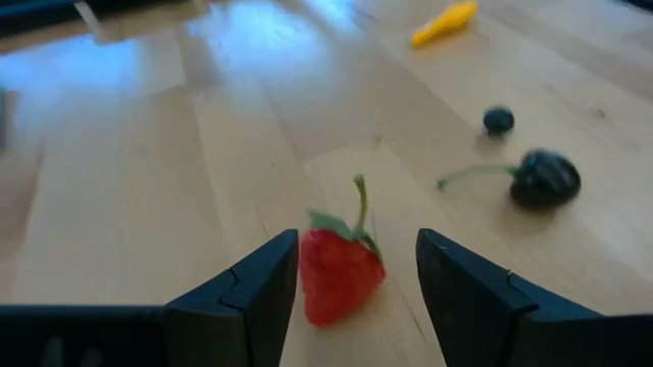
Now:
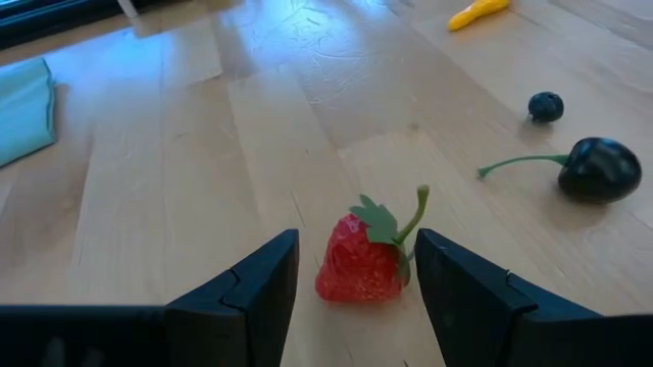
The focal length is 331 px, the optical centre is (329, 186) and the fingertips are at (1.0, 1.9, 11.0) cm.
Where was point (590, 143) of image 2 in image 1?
[536, 155]
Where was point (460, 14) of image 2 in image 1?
[421, 33]
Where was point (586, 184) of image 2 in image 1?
[534, 194]
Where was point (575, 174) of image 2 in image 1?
[525, 185]
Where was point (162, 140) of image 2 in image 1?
[120, 151]
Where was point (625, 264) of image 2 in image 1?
[570, 268]
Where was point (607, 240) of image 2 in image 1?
[554, 244]
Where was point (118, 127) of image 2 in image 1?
[73, 137]
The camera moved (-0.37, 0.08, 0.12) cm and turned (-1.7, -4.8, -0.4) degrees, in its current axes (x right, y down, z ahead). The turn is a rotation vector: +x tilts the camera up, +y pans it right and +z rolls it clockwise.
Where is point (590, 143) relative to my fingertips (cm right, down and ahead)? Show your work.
In image 1: (536, 155)
Lens distortion: small
Without the rotation = (536, 155) rotated by (1.7, 4.8, 0.4) degrees = (578, 145)
Parallax in x = 578 - 590 = -12 px
Pixels from centre = 578 - 329 = 249 px
Depth = (focal length * move right - pixels from centre * move ahead) / parallax = (331 * (-0.37) - 249 * 0.12) / (-12) = (-122.47 - 29.88) / (-12) = -152.35 / (-12) = 12.7 cm
Right of the camera = (x - centre x) * depth / focal length = (590 - 329) * 12.7 / 331 = 10.0 cm
Down from the camera = (y - centre y) * depth / focal length = (143 - 186) * 12.7 / 331 = -1.6 cm
Offset = (right, down, depth) - fingertips = (10.0, -1.6, 12.7) - (1.0, 1.9, 11.0) = (9.0, -3.5, 1.7) cm
Would the fingertips close on that exact spot? no
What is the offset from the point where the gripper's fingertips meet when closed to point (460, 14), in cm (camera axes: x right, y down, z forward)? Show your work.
In image 1: (421, 33)
Lens distortion: small
Without the rotation = (421, 33) rotated by (1.7, 4.8, 0.4) degrees = (454, 17)
Parallax in x = 454 - 460 = -6 px, too small to triangulate
Depth by eye ~ 23.1 cm
Right of the camera = (x - centre x) * depth / focal length = (460 - 329) * 23.1 / 331 = 9.1 cm
Down from the camera = (y - centre y) * depth / focal length = (14 - 186) * 23.1 / 331 = -12.0 cm
Offset = (right, down, depth) - fingertips = (9.1, -12.0, 23.1) - (1.0, 1.9, 11.0) = (8.1, -13.9, 12.1) cm
Would the fingertips close on that exact spot? no
